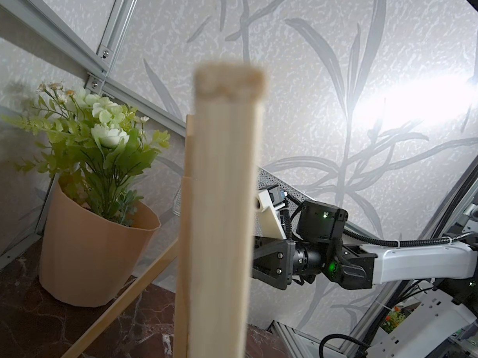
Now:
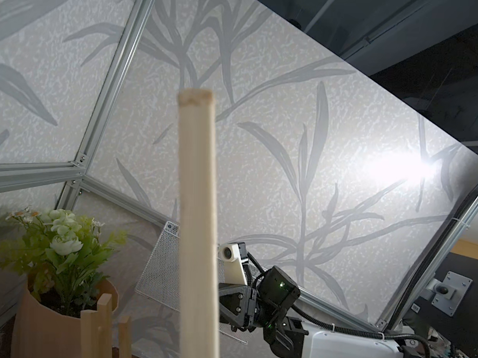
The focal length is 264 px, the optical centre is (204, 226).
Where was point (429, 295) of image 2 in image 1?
[464, 220]
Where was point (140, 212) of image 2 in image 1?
[173, 125]
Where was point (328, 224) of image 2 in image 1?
[372, 145]
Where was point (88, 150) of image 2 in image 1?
[112, 44]
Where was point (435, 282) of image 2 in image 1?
[473, 207]
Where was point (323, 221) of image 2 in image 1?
[367, 142]
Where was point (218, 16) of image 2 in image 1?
out of view
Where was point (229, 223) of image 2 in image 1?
[269, 143]
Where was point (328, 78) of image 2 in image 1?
out of view
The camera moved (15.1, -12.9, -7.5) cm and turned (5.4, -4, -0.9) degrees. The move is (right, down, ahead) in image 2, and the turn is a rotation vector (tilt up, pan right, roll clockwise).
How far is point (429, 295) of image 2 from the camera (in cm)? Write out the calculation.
In image 1: (464, 220)
Lens distortion: small, but non-square pixels can throw off triangulation
Depth by eye: about 81.2 cm
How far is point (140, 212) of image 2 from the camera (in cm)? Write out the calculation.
In image 1: (173, 125)
Lens distortion: small, but non-square pixels can throw off triangulation
Depth by eye: about 72.9 cm
